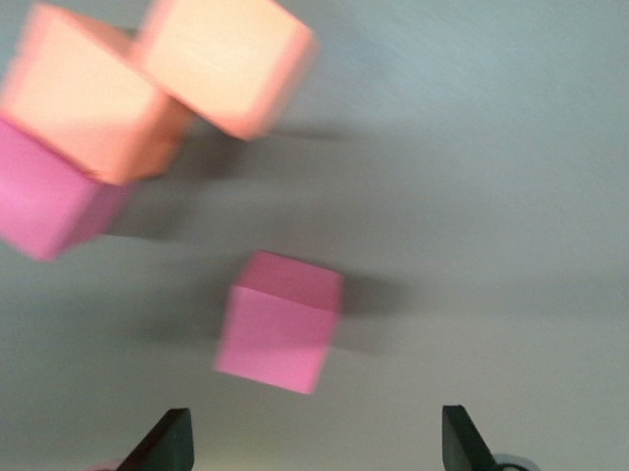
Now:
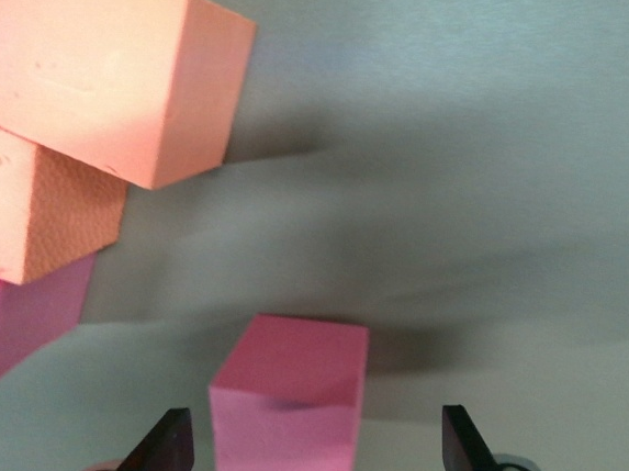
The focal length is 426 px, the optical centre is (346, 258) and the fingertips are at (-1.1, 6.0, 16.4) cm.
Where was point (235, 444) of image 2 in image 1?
[239, 330]
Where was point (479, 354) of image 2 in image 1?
[426, 304]
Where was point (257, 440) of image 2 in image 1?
[257, 330]
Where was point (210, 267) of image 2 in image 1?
[229, 209]
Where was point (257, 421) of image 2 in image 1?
[262, 314]
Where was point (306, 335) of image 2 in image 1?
[298, 270]
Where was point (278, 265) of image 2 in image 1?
[284, 217]
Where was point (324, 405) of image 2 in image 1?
[314, 308]
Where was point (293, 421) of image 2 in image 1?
[288, 318]
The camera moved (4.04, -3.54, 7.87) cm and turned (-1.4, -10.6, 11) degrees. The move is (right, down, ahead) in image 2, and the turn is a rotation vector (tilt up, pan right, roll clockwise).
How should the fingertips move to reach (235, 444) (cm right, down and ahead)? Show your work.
Same point in image 1: (239, 330)
Lens distortion: small
With the camera's turn undone = (239, 330) rotated by (1.4, 10.6, -11) degrees = (334, 329)
Shift in y = 329 - 444 = -115 px
Pixels from centre = 329 - 258 = 71 px
Depth = (focal length * move down - pixels from centre * move ahead) / shift = (426 * (-3.54) - 71 * 7.87) / (-115) = (-1508.04 - 558.77) / (-115) = -2066.81 / (-115) = 18.0 cm
Right of the camera = (x - centre x) * depth / focal length = (235 - 346) * 18.0 / 426 = -4.7 cm
Down from the camera = (y - centre y) * depth / focal length = (444 - 258) * 18.0 / 426 = 7.9 cm
Offset = (right, down, depth) - fingertips = (-4.7, 7.9, 18.0) - (-1.1, 6.0, 16.4) = (-3.6, 1.9, 1.6) cm
Between the fingers? no
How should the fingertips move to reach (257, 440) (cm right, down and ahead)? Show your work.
Same point in image 1: (257, 330)
Lens distortion: small
With the camera's turn undone = (257, 330) rotated by (1.4, 10.6, -11) degrees = (351, 326)
Shift in y = 326 - 440 = -114 px
Pixels from centre = 326 - 258 = 68 px
Depth = (focal length * move down - pixels from centre * move ahead) / shift = (426 * (-3.54) - 68 * 7.87) / (-114) = (-1508.04 - 535.16) / (-114) = -2043.2 / (-114) = 17.9 cm
Right of the camera = (x - centre x) * depth / focal length = (257 - 346) * 17.9 / 426 = -3.7 cm
Down from the camera = (y - centre y) * depth / focal length = (440 - 258) * 17.9 / 426 = 7.6 cm
Offset = (right, down, depth) - fingertips = (-3.7, 7.6, 17.9) - (-1.1, 6.0, 16.4) = (-2.6, 1.6, 1.5) cm
Between the fingers? no
